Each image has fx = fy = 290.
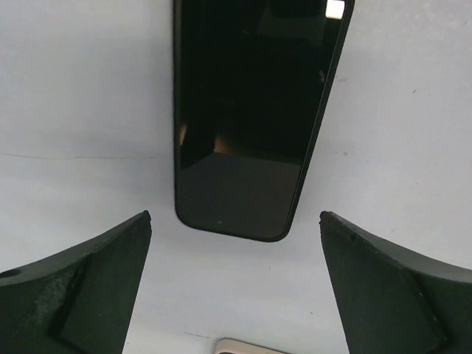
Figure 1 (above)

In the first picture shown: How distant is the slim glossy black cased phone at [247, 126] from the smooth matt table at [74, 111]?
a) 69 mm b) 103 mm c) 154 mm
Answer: b
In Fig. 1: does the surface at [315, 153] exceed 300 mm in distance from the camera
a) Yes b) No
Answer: b
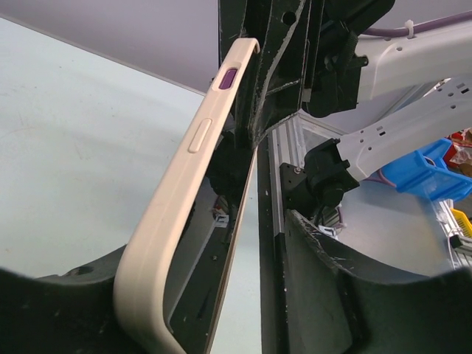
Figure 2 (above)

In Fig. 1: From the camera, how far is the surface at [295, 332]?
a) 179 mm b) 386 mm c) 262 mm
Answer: c
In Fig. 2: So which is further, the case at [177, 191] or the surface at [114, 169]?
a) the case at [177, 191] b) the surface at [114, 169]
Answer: b
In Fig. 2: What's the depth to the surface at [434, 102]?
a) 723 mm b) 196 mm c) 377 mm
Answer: c
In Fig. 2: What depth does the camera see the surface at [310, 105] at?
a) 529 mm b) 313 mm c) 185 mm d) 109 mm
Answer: b
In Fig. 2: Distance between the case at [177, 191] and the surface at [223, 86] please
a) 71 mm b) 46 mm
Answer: b
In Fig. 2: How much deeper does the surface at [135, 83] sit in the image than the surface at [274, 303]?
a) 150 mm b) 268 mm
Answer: a
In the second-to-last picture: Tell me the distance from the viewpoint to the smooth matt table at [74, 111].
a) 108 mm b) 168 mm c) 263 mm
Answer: b
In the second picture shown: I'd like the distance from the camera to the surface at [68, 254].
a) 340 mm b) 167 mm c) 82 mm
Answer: a
